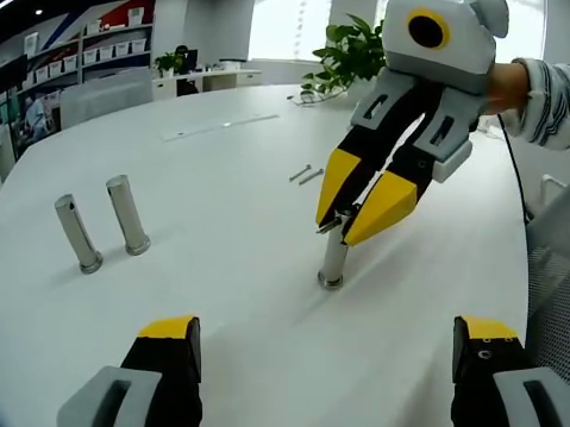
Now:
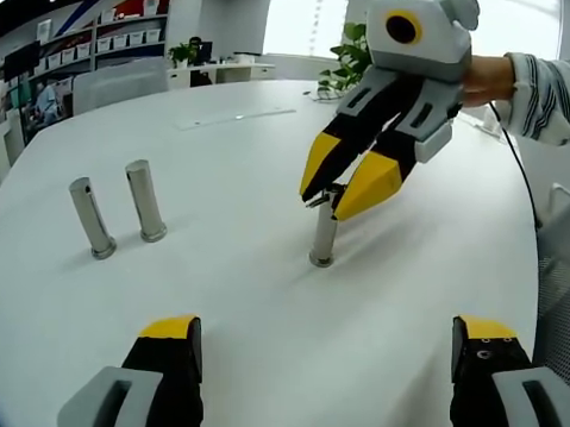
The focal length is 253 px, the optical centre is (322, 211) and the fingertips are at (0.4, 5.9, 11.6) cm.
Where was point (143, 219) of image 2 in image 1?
[126, 233]
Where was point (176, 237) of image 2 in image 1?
[161, 249]
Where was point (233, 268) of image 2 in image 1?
[220, 277]
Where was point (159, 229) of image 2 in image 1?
[142, 242]
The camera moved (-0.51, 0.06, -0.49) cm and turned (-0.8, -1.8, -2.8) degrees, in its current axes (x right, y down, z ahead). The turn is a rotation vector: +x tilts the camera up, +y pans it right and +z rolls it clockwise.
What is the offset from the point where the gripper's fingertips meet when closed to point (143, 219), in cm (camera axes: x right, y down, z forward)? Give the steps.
Match in image 1: (126, 233)
Lens distortion: too large to triangulate
Depth: about 16.5 cm
Right of the camera: about -14.3 cm
Down from the camera: about 0.6 cm
From the fingertips = (right, down, depth) - fingertips = (-14.3, 0.6, 16.5) - (0.4, 5.9, 11.6) = (-14.7, -5.3, 4.9) cm
Is that point where the fingertips would close? no
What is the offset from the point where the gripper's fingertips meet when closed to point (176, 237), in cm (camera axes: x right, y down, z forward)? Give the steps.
Match in image 1: (161, 249)
Lens distortion: too large to triangulate
Depth: about 18.5 cm
Right of the camera: about -12.1 cm
Down from the camera: about 2.2 cm
From the fingertips = (right, down, depth) - fingertips = (-12.1, 2.2, 18.5) - (0.4, 5.9, 11.6) = (-12.5, -3.7, 6.9) cm
Is that point where the fingertips would close? no
